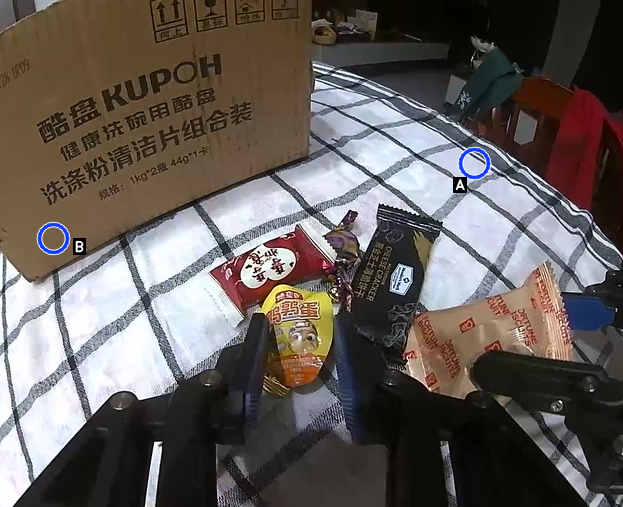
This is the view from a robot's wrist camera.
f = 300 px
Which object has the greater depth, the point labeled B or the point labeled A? point labeled A
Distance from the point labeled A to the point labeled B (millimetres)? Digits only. 335
